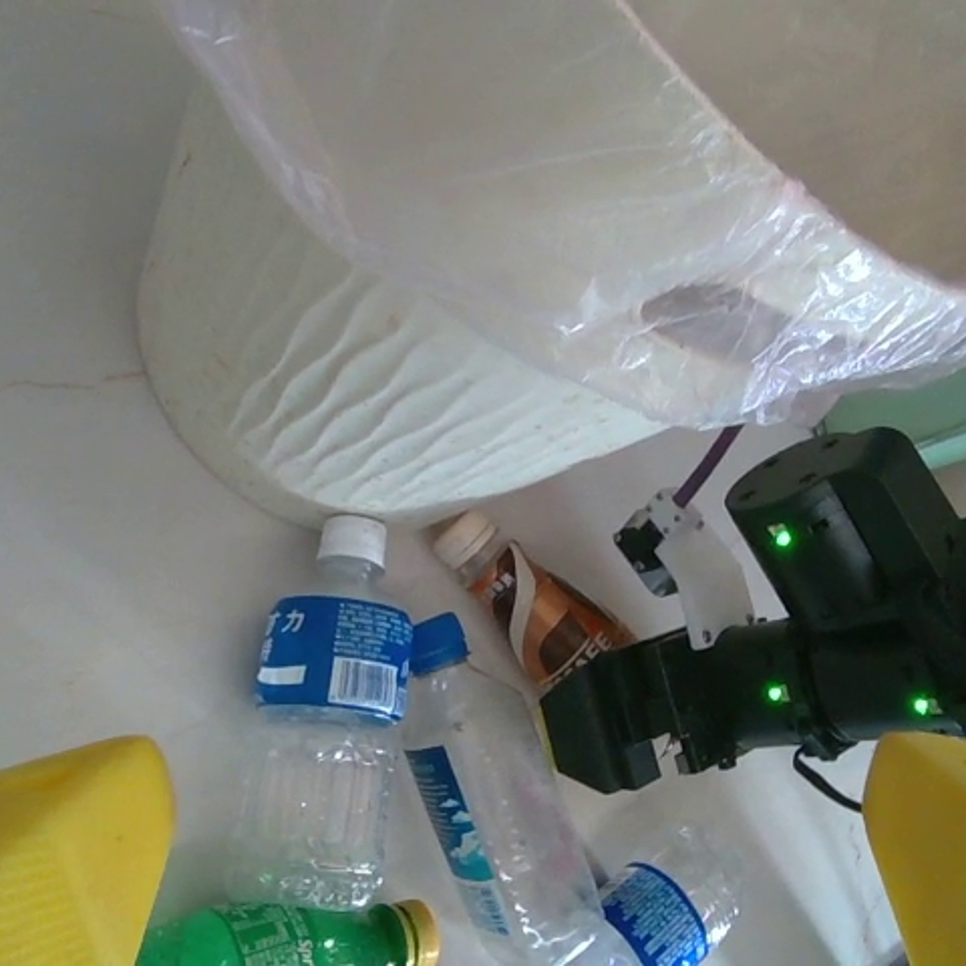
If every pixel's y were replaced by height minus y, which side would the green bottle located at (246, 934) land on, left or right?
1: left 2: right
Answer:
1: left
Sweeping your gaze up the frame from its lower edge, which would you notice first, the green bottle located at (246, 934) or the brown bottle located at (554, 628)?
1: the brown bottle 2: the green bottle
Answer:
2: the green bottle
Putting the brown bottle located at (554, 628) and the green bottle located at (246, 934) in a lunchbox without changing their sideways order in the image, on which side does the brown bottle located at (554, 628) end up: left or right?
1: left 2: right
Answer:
2: right
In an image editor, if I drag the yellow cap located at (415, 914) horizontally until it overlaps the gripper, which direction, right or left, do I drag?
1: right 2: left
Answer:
1: right
